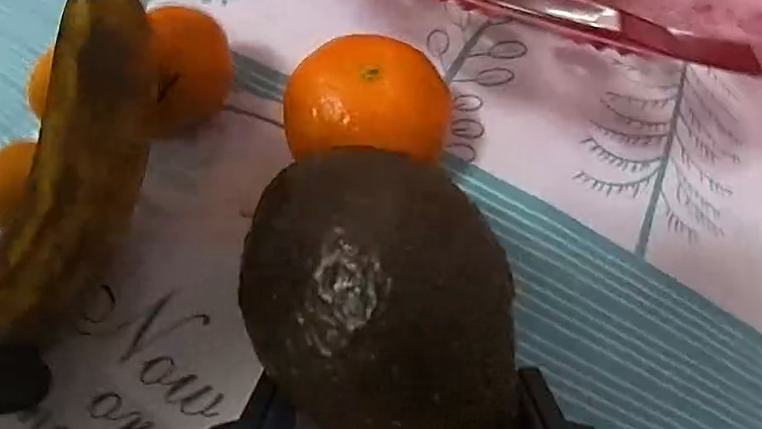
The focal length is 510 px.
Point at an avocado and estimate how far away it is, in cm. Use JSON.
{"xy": [383, 314], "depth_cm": 8.3}
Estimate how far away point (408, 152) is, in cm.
12.6
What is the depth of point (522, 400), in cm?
10.3
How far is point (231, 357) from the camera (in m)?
0.13
